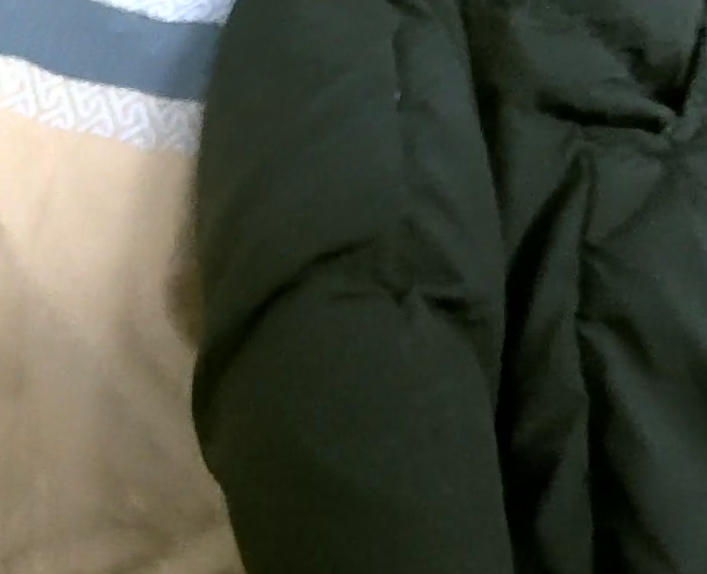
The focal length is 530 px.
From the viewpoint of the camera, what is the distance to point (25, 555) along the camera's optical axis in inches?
3.84

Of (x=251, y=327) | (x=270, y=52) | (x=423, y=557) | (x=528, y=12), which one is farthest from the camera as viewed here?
(x=528, y=12)

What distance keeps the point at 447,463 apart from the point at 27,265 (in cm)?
10.5

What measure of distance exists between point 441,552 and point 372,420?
0.076 ft

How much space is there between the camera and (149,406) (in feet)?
0.381

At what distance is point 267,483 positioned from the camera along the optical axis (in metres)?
0.080

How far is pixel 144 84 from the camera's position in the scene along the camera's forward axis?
0.423 ft

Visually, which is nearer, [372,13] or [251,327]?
[251,327]

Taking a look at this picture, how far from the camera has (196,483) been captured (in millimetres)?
117

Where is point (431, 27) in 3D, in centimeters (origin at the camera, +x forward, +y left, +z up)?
(13.0, -1.8, 7.1)

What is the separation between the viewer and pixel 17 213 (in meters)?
0.110

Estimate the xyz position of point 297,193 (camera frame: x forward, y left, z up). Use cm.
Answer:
(10.3, 1.1, 1.8)

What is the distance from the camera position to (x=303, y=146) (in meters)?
0.107

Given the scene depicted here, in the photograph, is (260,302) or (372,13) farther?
(372,13)

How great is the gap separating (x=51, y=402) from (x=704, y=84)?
0.259 metres

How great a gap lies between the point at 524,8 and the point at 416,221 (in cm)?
12.2

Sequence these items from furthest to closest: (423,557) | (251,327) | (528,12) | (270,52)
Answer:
1. (528,12)
2. (270,52)
3. (251,327)
4. (423,557)

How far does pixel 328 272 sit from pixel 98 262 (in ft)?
0.204

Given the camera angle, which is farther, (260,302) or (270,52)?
(270,52)

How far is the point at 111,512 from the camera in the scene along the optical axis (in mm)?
108

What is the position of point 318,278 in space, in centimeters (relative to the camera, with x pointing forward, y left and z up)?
(9.5, 0.6, 0.2)

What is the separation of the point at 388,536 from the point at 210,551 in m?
0.065

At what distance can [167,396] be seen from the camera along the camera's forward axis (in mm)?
119
